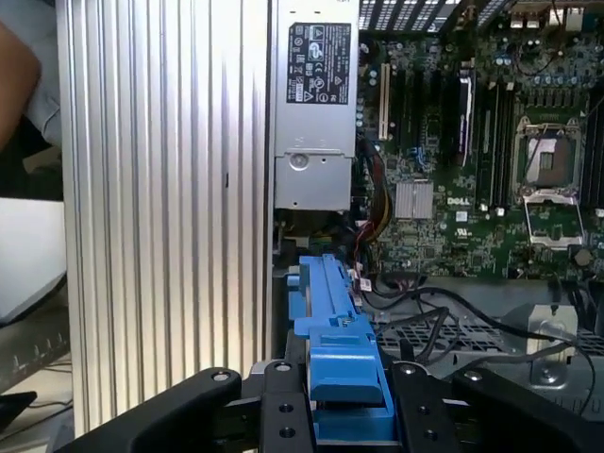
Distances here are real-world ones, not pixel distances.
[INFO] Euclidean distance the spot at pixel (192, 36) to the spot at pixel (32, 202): 15.7in
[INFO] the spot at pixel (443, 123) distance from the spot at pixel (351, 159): 7.8in
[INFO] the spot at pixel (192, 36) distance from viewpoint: 18.5in
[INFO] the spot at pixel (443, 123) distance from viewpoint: 17.5in
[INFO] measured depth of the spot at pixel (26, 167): 37.7in
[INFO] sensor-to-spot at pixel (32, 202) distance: 24.4in
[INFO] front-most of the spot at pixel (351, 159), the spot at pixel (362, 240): the spot at pixel (351, 159)
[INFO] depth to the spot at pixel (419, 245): 18.2in
